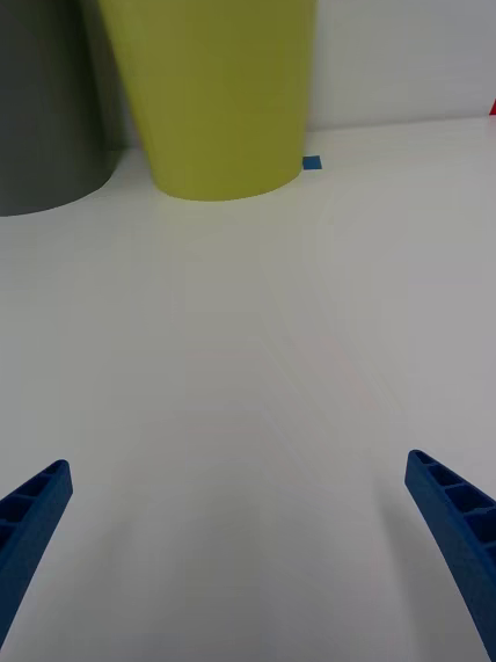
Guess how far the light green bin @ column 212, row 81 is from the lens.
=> around 359 mm
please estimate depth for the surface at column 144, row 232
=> around 391 mm
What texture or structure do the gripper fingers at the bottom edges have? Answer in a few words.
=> Ribbed, with open gaps
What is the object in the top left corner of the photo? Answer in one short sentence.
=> It is a dark gray, rounded container, only partly in view.
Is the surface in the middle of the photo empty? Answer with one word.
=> Yes
